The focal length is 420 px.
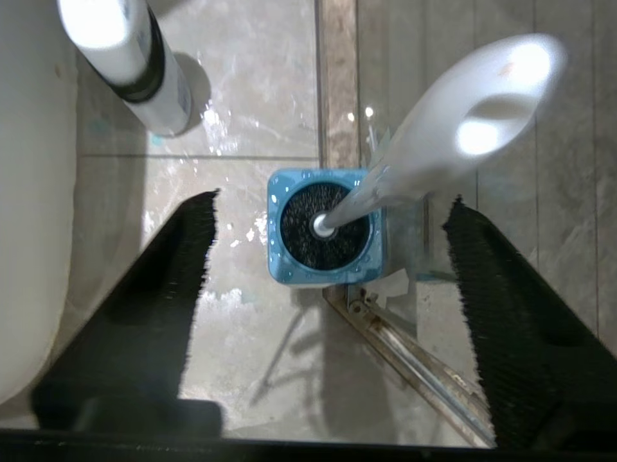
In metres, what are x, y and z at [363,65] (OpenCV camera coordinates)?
(0.066, -0.201, 0.508)

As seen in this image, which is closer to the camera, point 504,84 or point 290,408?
point 504,84

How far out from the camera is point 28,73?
40.9 centimetres

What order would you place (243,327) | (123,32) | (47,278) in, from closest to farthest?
(123,32)
(47,278)
(243,327)

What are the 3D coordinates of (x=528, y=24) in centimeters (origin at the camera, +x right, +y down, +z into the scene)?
(29.1, -27.4, 56.0)

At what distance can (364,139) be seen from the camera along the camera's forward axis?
0.503m

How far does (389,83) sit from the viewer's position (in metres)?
0.513

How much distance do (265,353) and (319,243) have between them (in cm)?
23.1

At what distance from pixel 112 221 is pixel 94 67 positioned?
8.93 inches

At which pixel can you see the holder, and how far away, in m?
(277, 270), 0.361 m

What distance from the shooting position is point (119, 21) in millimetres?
300

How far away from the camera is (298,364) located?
54.2cm

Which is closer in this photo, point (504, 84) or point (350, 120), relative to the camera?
point (504, 84)

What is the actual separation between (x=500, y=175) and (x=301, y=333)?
0.332 m

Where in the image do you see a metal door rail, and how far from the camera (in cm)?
[412,366], 51.1 cm

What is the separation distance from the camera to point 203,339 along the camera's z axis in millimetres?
524

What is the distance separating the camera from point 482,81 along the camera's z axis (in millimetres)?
105

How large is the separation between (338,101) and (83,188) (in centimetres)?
33.1

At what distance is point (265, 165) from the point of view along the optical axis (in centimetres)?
53.6
